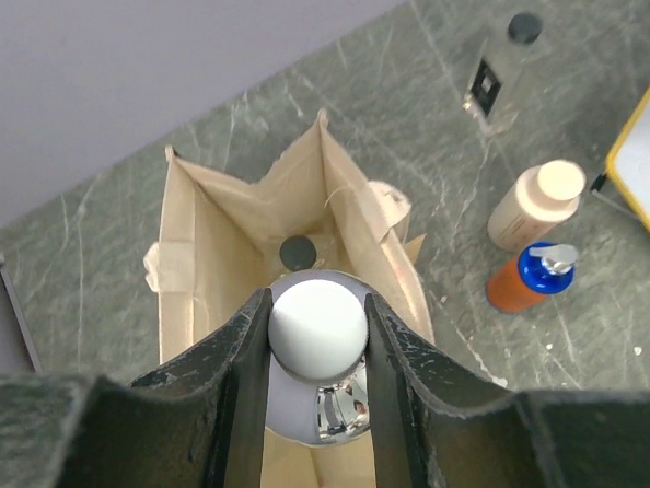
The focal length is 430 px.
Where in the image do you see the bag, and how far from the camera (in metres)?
[196, 264], 0.331 metres

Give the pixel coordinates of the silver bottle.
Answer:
[324,411]

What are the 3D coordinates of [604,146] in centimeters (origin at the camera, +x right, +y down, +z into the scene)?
(40.8, -14.3, 61.8)

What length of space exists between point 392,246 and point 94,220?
20.68 inches

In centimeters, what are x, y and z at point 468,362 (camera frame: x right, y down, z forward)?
(18.2, 15.0, 54.1)

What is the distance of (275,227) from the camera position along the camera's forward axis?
0.420 m

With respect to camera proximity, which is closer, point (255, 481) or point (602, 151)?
point (255, 481)

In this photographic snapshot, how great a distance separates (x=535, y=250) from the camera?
0.407 meters

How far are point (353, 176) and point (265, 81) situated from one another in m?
0.455

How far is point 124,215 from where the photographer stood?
0.646 metres

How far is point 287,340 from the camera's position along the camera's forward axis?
12.6 centimetres

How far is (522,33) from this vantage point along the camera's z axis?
477 millimetres

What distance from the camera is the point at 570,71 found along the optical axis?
2.172 ft

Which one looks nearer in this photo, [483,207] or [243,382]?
[243,382]

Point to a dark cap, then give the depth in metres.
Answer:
(299, 252), 0.416 metres

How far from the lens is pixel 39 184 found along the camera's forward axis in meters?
0.631

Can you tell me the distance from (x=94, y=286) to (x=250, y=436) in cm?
60.7

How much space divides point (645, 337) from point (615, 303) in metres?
0.051

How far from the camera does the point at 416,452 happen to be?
64mm

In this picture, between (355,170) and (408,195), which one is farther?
(408,195)
